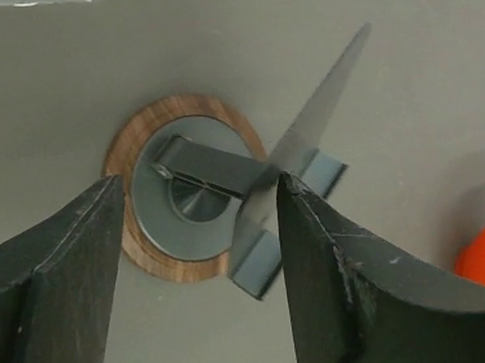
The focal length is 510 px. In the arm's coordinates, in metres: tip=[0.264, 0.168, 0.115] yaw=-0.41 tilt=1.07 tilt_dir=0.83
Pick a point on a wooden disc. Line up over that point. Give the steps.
Wooden disc: at (186, 104)
Where the gripper would land: (89, 184)
Offset right in the picture ≈ 0.047 m
Offset up in the picture ≈ 0.040 m
Picture right, in the arm's axes = (cos(yaw), sin(yaw)) = (cos(-0.41), sin(-0.41)) = (0.917, -0.399)
Picture up, in the arm's axes = (-sin(yaw), cos(yaw)) = (0.399, 0.917)
Move = offset right × picture right + offset up × picture up = 0.047 × (0.917, -0.399) + 0.040 × (0.399, 0.917) = (0.059, 0.018) m
Target = tip + move = (0.264, 0.168) + (0.059, 0.018) = (0.323, 0.186) m
Length of the move = √(0.059² + 0.018²) = 0.062 m
Lined up before moving (within 0.02 m)? 0.062 ≥ 0.02, so no
